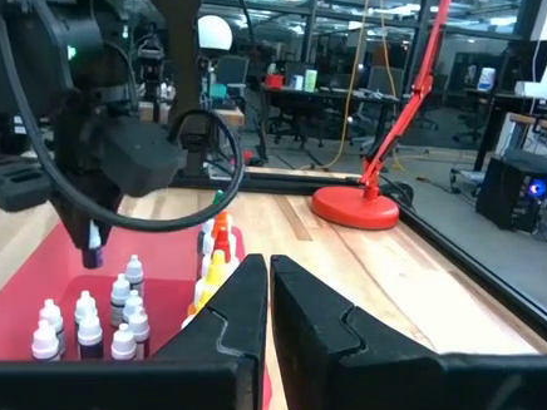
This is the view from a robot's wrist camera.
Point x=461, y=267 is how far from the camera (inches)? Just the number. 22.8
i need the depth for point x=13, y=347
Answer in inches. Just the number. 11.4
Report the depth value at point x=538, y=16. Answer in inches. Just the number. 154.6
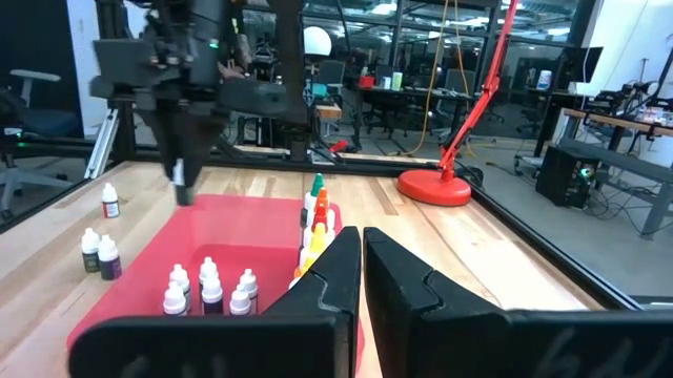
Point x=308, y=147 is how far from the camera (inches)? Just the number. 30.6
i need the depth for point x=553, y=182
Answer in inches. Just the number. 124.2
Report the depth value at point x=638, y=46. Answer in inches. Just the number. 125.3
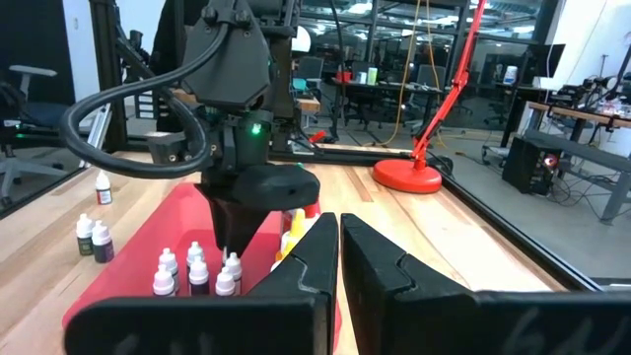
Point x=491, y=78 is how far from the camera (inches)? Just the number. 159.8
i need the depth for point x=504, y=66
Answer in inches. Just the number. 156.3
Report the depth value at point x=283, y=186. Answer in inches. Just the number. 10.4
